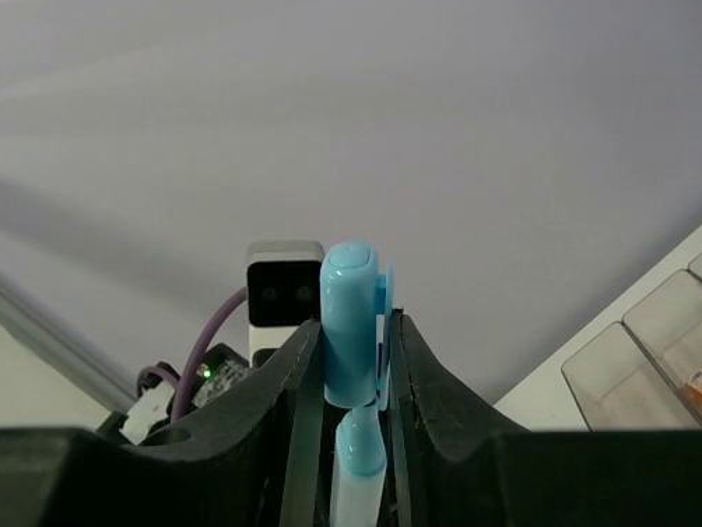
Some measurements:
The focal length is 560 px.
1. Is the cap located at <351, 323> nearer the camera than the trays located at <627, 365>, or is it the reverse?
the cap
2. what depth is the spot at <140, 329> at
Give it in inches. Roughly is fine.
approximately 30 in
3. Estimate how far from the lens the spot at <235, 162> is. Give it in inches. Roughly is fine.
approximately 27 in
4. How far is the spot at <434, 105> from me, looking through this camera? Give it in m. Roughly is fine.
approximately 0.66 m
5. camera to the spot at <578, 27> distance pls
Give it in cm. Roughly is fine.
approximately 62 cm
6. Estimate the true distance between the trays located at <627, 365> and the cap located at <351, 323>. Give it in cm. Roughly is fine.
approximately 52 cm
